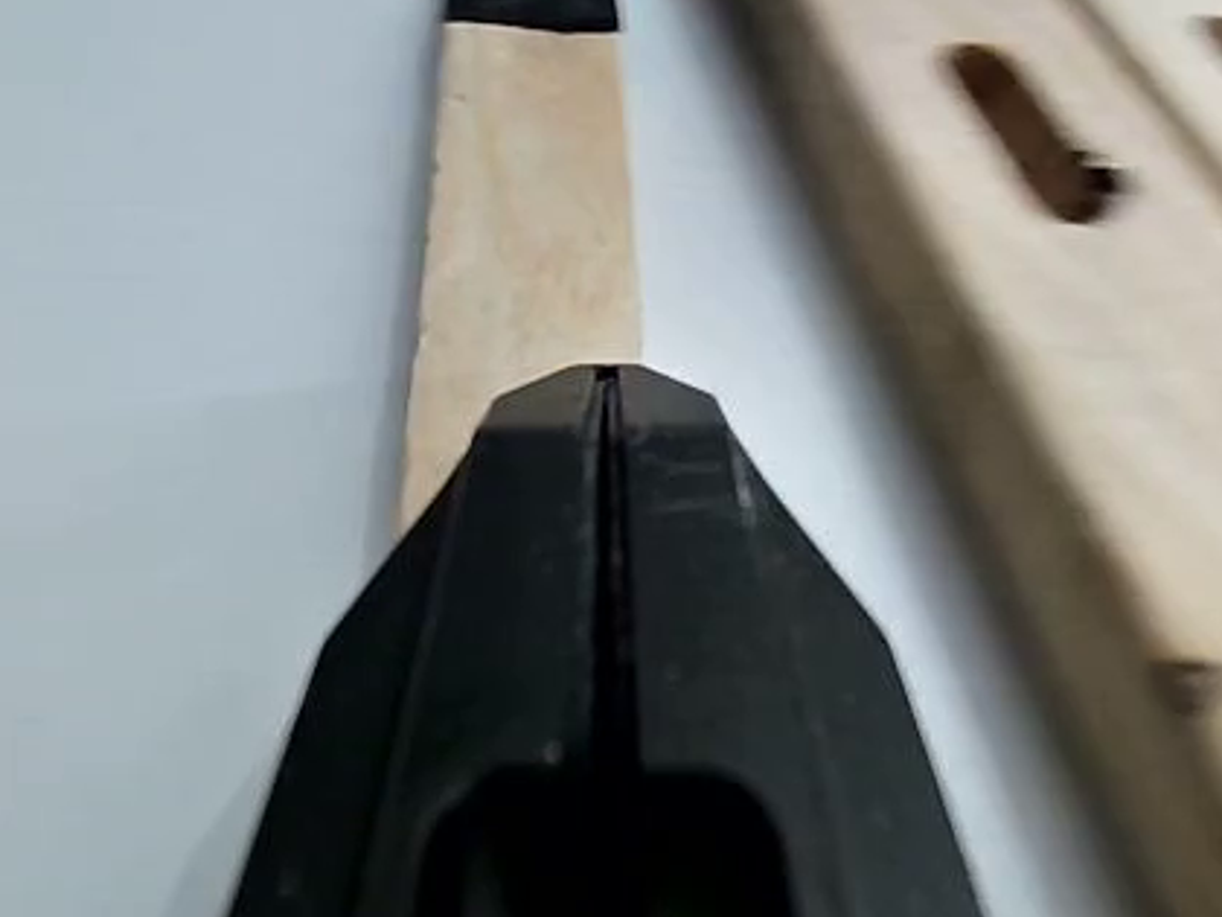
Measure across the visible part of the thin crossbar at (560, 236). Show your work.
True size ≈ 2.6 cm
Opposite edges: (426, 228), (635, 241)
Size in the image = sqrt((635 - 426)^2 + (241 - 228)^2) = 209 px
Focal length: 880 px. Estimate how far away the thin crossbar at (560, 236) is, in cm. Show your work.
Distance from the camera = focal length * true size / size in the image = 880 * 2.6 / 209 = 10.9 cm
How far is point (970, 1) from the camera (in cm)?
12.0
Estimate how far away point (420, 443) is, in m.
0.097
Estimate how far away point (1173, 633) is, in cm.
7.5
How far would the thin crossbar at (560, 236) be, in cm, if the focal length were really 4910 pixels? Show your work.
Distance from the camera = focal length * true size / size in the image = 4910 * 2.6 / 209 = 61.1 cm
